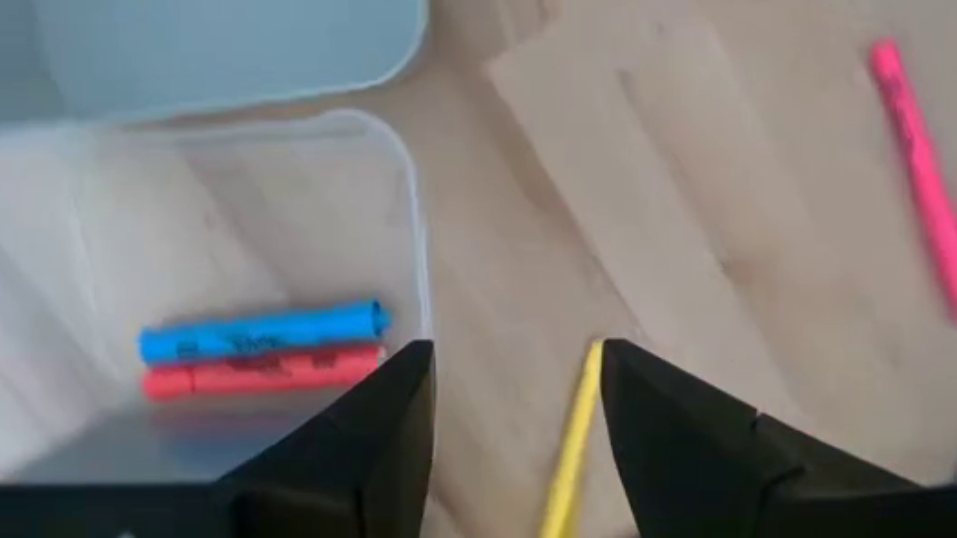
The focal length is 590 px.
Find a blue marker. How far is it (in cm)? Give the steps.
Location: (352, 323)
Edge pixels: (139, 350), (388, 318)
Size in the image = √((388 − 139)² + (350 − 318)²) = 251 px
Real size ≈ 12.1 cm
Distance = focal length × real size / size in the image = 590 × 12.1 / 251 = 28.4 cm
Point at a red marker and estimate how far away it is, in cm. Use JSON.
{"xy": [332, 365], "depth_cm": 27.4}
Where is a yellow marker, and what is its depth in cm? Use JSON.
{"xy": [556, 537], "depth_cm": 30.6}
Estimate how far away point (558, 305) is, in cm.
28.3
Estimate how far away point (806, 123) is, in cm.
25.9
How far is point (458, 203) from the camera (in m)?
0.28
